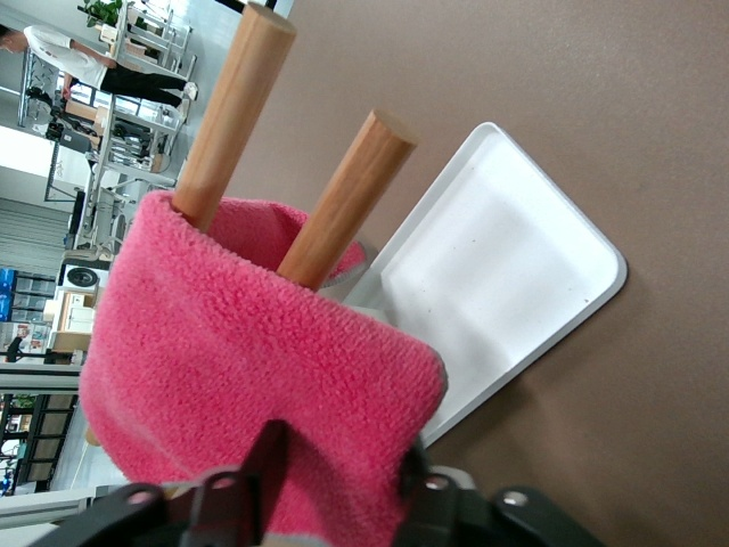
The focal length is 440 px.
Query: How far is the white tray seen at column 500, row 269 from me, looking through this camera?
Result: The camera is 190 millimeters from the white tray seen at column 500, row 269.
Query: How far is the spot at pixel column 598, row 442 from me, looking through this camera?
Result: The camera is 148 millimeters from the spot at pixel column 598, row 442.
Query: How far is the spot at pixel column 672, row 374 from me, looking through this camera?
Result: The camera is 134 millimeters from the spot at pixel column 672, row 374.
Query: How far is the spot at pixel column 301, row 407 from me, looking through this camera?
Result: The camera is 135 millimeters from the spot at pixel column 301, row 407.
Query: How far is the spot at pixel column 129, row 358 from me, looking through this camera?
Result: The camera is 159 millimeters from the spot at pixel column 129, row 358.
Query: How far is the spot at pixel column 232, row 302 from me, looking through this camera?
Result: The camera is 132 millimeters from the spot at pixel column 232, row 302.
